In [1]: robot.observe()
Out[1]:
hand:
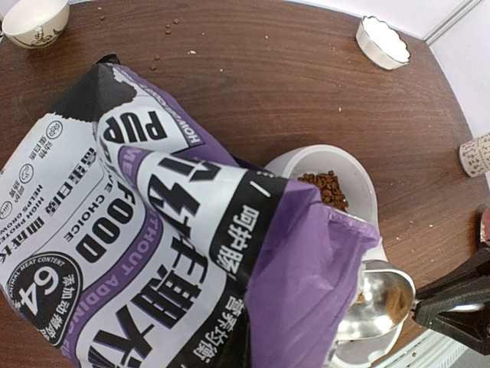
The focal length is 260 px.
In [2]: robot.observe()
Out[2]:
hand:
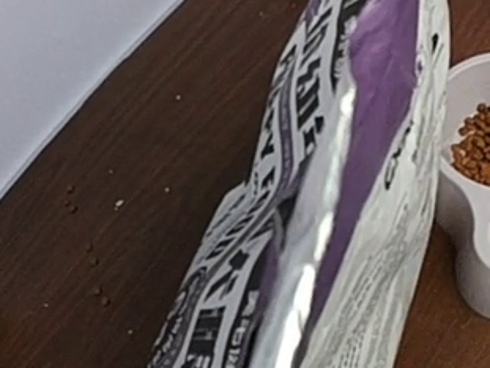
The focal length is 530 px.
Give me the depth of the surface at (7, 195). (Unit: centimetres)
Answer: That's 61.2 centimeters.
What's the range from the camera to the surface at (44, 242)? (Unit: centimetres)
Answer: Close to 53.9 centimeters.
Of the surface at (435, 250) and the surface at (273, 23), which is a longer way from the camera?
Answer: The surface at (273, 23) lies farther out.
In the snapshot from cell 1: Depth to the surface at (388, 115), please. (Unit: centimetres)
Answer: Close to 43.2 centimeters.
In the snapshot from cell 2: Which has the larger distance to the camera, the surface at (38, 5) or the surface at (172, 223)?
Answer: The farther one is the surface at (38, 5).
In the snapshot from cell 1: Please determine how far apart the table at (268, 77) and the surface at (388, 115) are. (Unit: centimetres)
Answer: Just about 24.7 centimeters.
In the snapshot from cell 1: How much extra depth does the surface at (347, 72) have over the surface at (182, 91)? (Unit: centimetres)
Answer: My estimate is 10.3 centimeters.
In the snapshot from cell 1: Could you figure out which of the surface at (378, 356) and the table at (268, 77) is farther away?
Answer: The table at (268, 77), I'd say.
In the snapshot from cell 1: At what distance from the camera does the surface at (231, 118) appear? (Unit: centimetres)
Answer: Estimated at 33.5 centimeters.
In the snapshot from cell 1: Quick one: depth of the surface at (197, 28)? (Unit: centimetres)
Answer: About 36.2 centimeters.
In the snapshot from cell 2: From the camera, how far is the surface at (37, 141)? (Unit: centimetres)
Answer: I'd say 64.6 centimeters.
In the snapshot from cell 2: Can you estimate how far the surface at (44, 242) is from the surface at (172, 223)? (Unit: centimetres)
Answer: That's roughly 15.8 centimeters.
